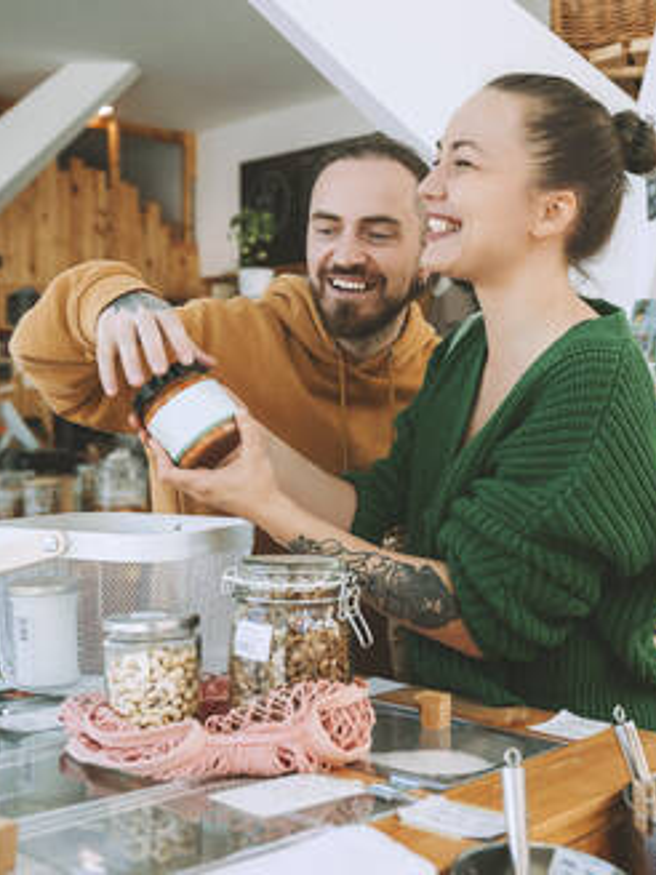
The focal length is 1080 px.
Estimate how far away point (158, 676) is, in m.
1.066
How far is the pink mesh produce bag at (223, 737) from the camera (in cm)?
103.5
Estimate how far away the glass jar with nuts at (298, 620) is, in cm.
110.3
